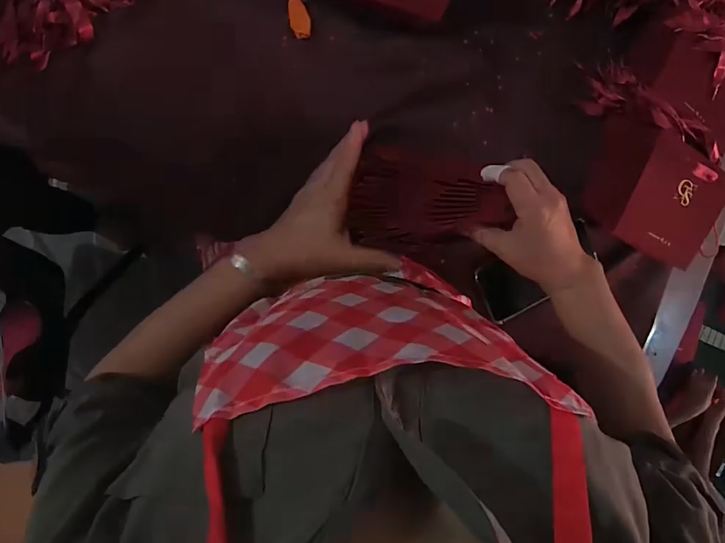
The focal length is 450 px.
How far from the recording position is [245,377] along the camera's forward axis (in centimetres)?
20.2

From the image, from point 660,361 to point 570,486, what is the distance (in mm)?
567

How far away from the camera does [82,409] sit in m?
0.26

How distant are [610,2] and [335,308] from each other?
21.78 inches

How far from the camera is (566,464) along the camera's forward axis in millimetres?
181

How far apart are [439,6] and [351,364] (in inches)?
15.41

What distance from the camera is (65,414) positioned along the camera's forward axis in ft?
0.86

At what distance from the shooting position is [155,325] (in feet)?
1.15

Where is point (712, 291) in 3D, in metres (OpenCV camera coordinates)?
(0.796, 0.042, 0.792)

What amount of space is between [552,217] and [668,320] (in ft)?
1.29

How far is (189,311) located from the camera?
350 millimetres

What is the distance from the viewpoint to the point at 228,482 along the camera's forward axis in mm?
165

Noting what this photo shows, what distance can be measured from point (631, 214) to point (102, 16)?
70.8 centimetres

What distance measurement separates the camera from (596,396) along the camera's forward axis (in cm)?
35.0

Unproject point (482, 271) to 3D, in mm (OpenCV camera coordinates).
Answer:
(149, 0, 543)

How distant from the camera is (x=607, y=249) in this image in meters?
0.55

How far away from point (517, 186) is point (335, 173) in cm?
16.2

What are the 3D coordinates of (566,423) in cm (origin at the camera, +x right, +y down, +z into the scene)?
(10.1, 7.6, 19.7)
